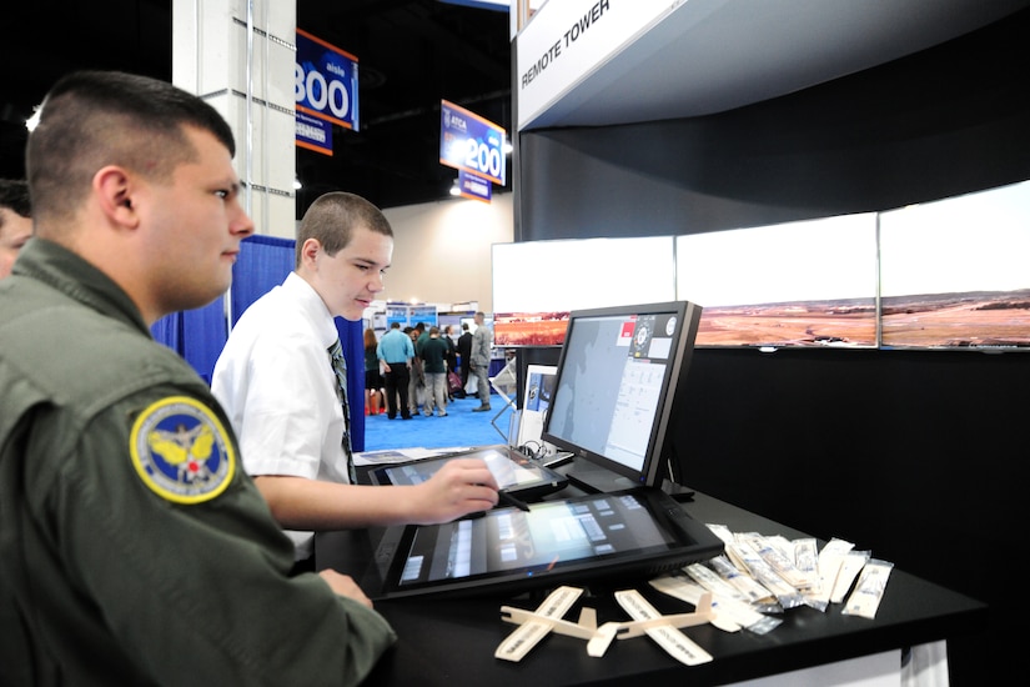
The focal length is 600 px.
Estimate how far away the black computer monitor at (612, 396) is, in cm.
112.2
